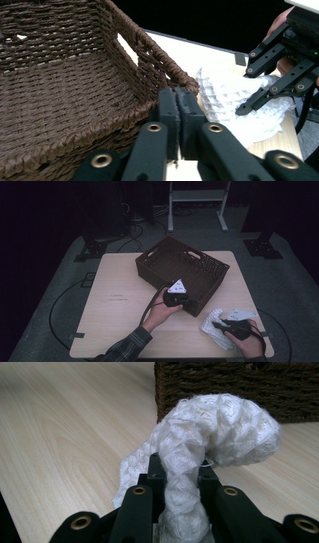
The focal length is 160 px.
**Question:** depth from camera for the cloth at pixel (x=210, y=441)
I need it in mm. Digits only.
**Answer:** 85

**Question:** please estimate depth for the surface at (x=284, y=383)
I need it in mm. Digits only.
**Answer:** 160

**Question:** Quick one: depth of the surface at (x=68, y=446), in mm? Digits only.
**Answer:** 182

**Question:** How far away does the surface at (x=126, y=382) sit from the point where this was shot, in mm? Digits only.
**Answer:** 244

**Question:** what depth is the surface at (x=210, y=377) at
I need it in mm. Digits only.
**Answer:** 159

